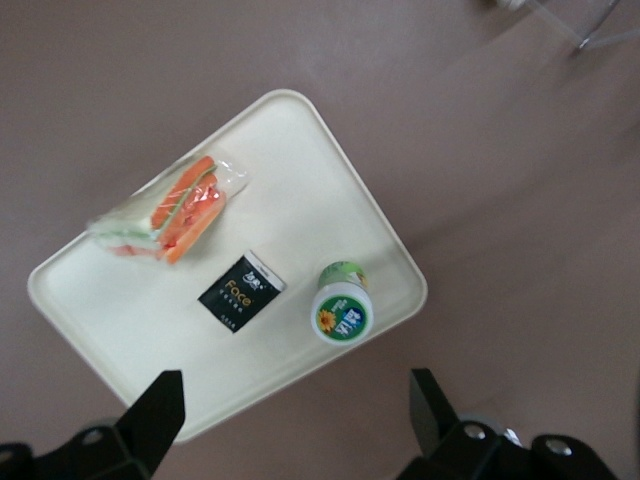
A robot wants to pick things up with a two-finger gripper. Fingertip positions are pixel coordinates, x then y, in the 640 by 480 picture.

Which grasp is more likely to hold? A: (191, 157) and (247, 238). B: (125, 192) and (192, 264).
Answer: B

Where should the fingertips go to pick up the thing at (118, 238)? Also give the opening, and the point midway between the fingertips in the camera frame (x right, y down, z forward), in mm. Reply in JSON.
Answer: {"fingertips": [[118, 198], [152, 268]], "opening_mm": 68, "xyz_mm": [-166, -5, 338]}

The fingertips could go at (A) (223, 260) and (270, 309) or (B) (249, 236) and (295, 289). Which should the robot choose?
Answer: A

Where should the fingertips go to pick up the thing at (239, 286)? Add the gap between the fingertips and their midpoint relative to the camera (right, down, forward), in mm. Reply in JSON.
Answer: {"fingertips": [[200, 280], [279, 302]], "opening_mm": 88, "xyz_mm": [-91, 55, 415]}

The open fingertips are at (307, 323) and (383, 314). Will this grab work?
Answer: Yes

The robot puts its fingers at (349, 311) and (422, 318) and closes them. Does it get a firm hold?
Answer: No

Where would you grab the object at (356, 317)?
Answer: [[303, 301], [383, 305]]

